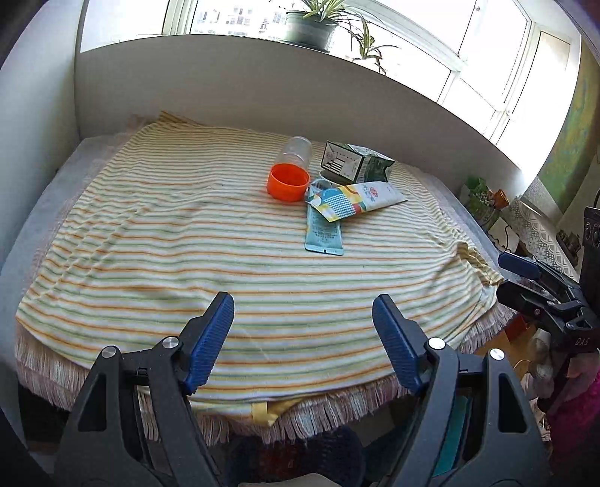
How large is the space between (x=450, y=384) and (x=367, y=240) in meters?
0.201

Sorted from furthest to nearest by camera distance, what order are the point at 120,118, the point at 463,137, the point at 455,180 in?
the point at 455,180, the point at 463,137, the point at 120,118

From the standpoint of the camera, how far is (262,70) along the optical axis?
31.3 centimetres

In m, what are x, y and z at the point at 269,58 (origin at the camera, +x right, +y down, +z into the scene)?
(-0.053, -0.299, 0.299)

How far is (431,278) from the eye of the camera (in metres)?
0.227

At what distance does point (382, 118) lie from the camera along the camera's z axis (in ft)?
1.406

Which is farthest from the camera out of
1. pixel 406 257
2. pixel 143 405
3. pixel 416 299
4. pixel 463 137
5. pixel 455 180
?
pixel 455 180

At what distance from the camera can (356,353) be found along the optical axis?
152 mm

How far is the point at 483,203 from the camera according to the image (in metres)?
0.572

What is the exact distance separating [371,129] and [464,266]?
1.102 ft

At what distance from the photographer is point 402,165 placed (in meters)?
0.472

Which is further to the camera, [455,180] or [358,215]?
[455,180]

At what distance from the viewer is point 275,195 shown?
0.249m

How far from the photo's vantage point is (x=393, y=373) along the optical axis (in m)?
0.149

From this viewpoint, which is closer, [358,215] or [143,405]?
[143,405]

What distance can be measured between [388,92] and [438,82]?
1179mm

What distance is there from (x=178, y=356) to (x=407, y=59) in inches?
59.94

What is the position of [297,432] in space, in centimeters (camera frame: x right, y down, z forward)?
(-0.2, 12.5, 11.0)

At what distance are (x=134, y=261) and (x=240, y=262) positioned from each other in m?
0.092

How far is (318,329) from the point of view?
0.158 metres

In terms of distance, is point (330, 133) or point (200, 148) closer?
point (200, 148)

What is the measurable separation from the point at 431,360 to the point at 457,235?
0.314 metres

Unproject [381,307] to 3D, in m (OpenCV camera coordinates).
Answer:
(0.037, 0.032, 0.098)
